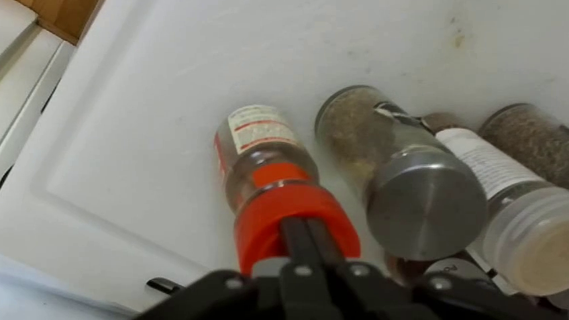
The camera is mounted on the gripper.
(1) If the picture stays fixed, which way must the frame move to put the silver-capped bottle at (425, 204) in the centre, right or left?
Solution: right
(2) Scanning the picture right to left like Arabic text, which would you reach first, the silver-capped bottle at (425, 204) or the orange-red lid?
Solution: the silver-capped bottle
